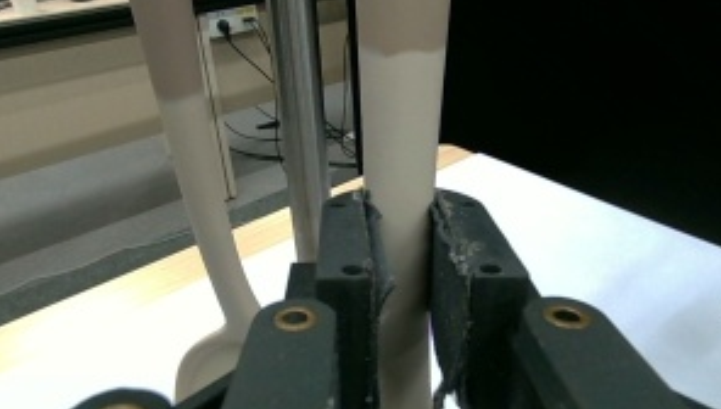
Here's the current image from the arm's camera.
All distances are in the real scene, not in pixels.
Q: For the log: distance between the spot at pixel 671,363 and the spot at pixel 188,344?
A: 38.2 centimetres
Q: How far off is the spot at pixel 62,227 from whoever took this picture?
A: 183.0 centimetres
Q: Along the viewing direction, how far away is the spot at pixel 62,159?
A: 153.2 centimetres
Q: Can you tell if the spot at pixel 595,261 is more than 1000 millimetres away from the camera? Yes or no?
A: no
